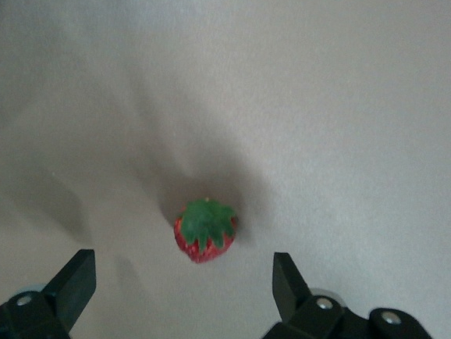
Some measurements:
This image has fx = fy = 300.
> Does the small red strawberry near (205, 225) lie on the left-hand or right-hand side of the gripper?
right
